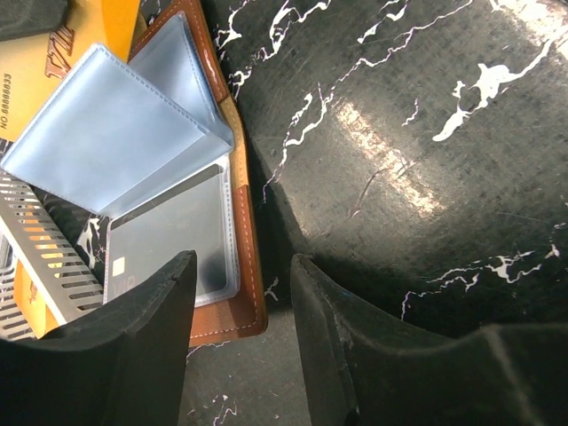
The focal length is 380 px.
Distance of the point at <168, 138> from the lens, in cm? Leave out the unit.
15.2
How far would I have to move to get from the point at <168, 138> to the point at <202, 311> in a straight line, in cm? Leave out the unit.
7.0
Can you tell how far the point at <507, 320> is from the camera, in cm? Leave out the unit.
11.7
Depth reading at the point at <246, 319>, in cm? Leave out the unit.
13.4
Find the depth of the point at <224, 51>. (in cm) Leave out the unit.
17.2
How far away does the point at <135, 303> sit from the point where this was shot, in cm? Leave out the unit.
9.0
